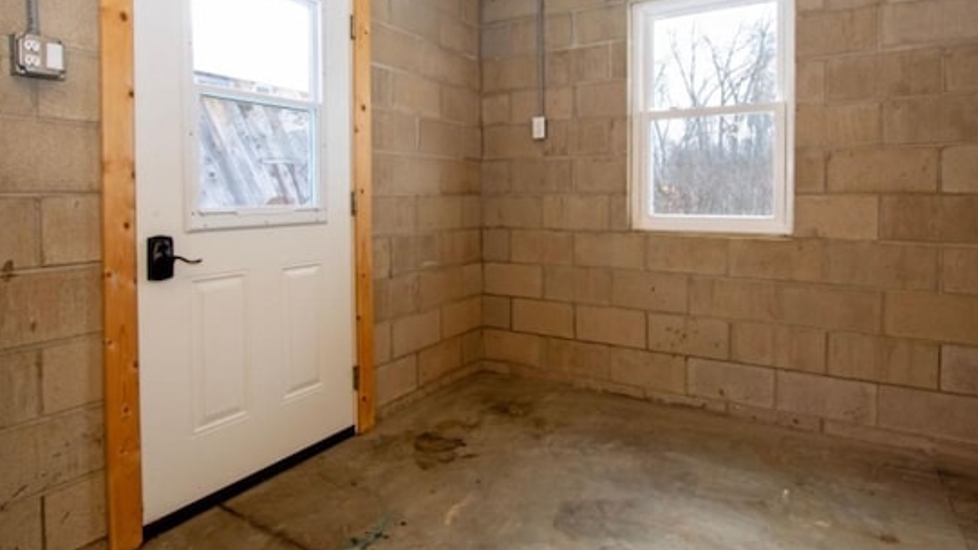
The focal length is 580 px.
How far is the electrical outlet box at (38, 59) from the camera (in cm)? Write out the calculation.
Opposite edges: (10, 56), (65, 56)
Real size ≈ 15.8 cm
Apparent size = 65 − 10 = 55 px
Depth = focal length × real size / apparent size = 580 × 15.8 / 55 = 166.6 cm
